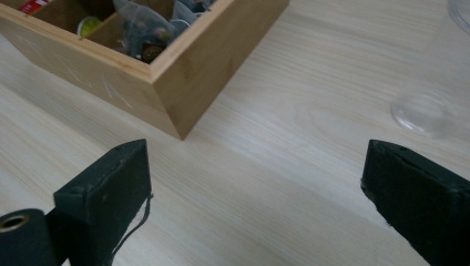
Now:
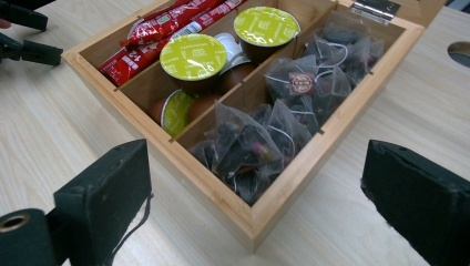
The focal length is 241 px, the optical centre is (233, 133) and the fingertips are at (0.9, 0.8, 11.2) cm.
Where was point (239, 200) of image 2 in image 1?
[140, 62]
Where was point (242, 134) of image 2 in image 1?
[142, 23]
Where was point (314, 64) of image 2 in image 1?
out of view
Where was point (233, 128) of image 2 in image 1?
[134, 20]
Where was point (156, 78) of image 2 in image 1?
[68, 9]
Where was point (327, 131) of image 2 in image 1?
[213, 8]
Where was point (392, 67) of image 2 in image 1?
out of view
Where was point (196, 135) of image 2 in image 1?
[109, 40]
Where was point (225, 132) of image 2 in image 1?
[128, 26]
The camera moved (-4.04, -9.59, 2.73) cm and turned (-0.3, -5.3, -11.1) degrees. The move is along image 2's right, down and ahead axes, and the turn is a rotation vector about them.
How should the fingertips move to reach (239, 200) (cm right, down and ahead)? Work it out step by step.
Match in image 1: (140, 62)
Lens distortion: small
Without the rotation = (140, 62) rotated by (0.3, 5.3, 11.1) degrees = (179, 49)
Disparity in y = 49 − 200 = -151 px
Pixels from centre = 49 − 133 = -84 px
Depth = (focal length × move down − pixels from centre × move ahead) ÷ disparity = (241 × (-9.59) − (-84) × 2.73) ÷ (-151) = (-2311.19 − (-229.32)) ÷ (-151) = -2081.87 ÷ (-151) = 13.8 cm
Right of the camera = (x − centre x) × depth ÷ focal length = (239 − 233) × 13.8 ÷ 241 = 0.3 cm
Down from the camera = (y − centre y) × depth ÷ focal length = (200 − 133) × 13.8 ÷ 241 = 3.8 cm
Offset = (right, down, depth) − fingertips = (0.3, 3.8, 13.8) − (0.9, 0.8, 11.2) = (-0.6, 3.0, 2.6) cm
Between the fingers? no
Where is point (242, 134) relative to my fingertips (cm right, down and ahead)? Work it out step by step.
Match in image 1: (142, 23)
Lens distortion: small
Without the rotation = (142, 23) rotated by (0.3, 5.3, 11.1) degrees = (189, 11)
Disparity in y = 11 − 134 = -123 px
Pixels from centre = 11 − 133 = -122 px
Depth = (focal length × move down − pixels from centre × move ahead) ÷ disparity = (241 × (-9.59) − (-122) × 2.73) ÷ (-123) = (-2311.19 − (-333.06)) ÷ (-123) = -1978.13 ÷ (-123) = 16.1 cm
Right of the camera = (x − centre x) × depth ÷ focal length = (242 − 233) × 16.1 ÷ 241 = 0.6 cm
Down from the camera = (y − centre y) × depth ÷ focal length = (134 − 133) × 16.1 ÷ 241 = 0.1 cm
Offset = (right, down, depth) − fingertips = (0.6, 0.1, 16.1) − (0.9, 0.8, 11.2) = (-0.3, -0.7, 4.9) cm
Between the fingers? no
